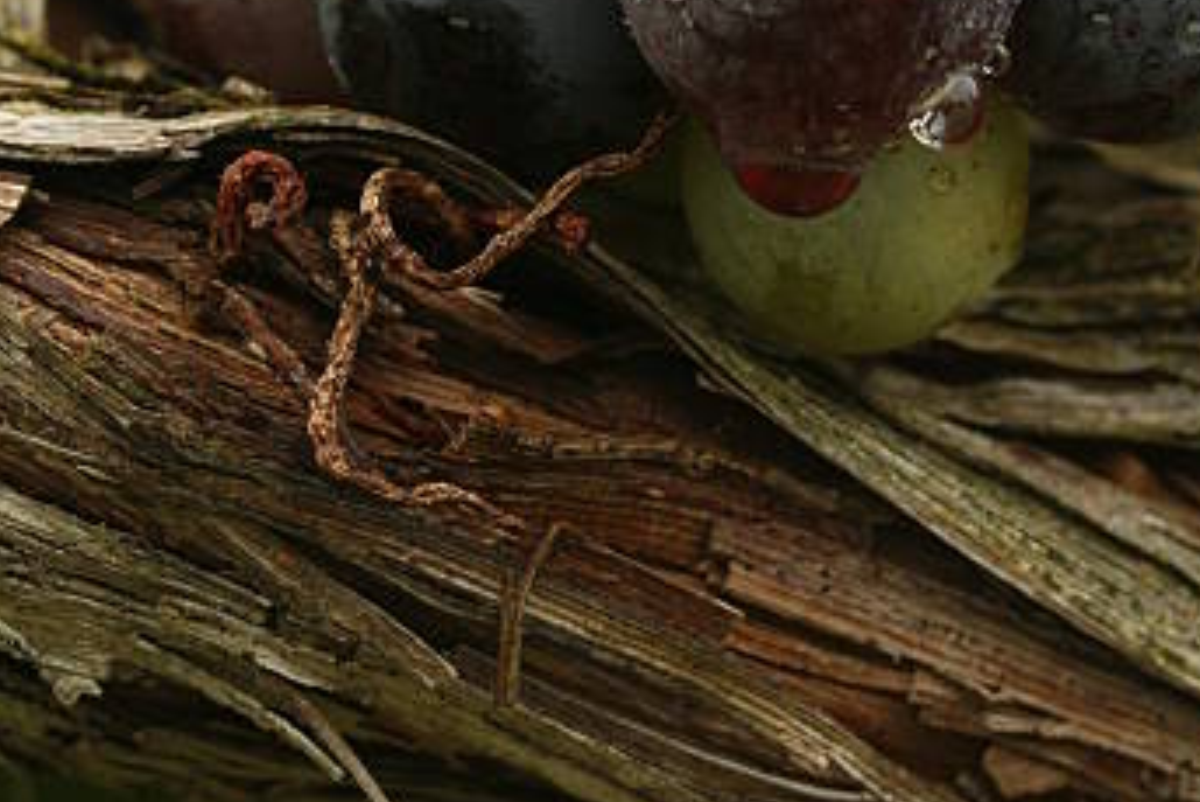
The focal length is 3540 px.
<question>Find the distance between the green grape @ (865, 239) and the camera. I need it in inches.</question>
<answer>About 5.6 in.</answer>
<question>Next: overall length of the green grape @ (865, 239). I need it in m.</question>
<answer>0.013 m end to end.</answer>
